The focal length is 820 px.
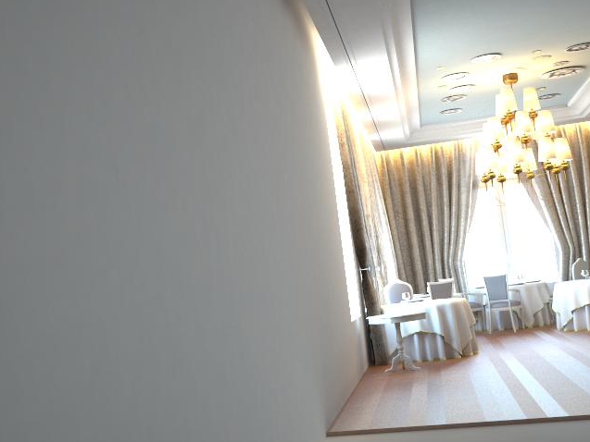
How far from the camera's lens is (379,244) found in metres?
15.1

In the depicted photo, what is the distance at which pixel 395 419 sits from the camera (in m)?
7.67

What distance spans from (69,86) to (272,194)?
3.60 metres

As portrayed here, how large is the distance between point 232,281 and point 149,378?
60.5 inches

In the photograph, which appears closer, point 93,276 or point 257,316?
point 93,276

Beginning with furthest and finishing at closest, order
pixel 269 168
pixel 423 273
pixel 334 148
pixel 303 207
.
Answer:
pixel 423 273, pixel 334 148, pixel 303 207, pixel 269 168

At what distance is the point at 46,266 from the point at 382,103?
11.4 m

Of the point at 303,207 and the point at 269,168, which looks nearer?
the point at 269,168

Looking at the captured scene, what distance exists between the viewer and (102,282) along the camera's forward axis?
2.76m

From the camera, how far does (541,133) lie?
13269 mm

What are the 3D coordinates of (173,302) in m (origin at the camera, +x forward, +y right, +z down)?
(3.50, -0.52, 0.35)

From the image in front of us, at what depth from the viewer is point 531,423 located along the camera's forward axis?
23.2 ft

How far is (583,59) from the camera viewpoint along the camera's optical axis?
13.3m

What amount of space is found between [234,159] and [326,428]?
330 centimetres

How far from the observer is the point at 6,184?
218cm

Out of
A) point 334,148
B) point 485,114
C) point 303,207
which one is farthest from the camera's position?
point 485,114

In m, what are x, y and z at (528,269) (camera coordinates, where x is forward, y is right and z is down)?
(24.64, 6.77, 1.42)

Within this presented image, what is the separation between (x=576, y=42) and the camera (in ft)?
39.7

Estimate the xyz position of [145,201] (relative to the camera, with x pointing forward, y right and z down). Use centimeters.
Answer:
(331, -61, -8)

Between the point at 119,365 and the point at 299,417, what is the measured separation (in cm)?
352

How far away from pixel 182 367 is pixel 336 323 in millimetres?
5735

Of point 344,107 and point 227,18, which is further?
point 344,107

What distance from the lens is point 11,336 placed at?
2108 mm
